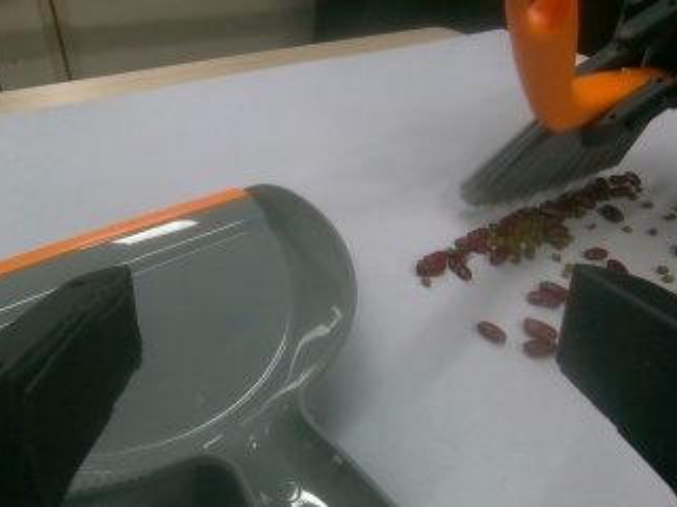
Does the spot at (508,451) or the spot at (58,199) sit farther from the camera?
Answer:
the spot at (58,199)
Find the distance between the pan @ (172,307) and the camera.
Answer:
about 0.195 m
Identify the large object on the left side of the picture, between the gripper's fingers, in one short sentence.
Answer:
It is a grey dustpan with an orange edge.
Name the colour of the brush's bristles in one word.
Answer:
Grey
Say the depth of the spot at (491,165).
Answer:
about 0.264 m
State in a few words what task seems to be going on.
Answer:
Sweeping up spilled beans
what is distance of the spot at (312,243) to the camera
Answer:
about 0.233 m
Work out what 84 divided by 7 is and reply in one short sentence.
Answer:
84 divided by 7 is 12.
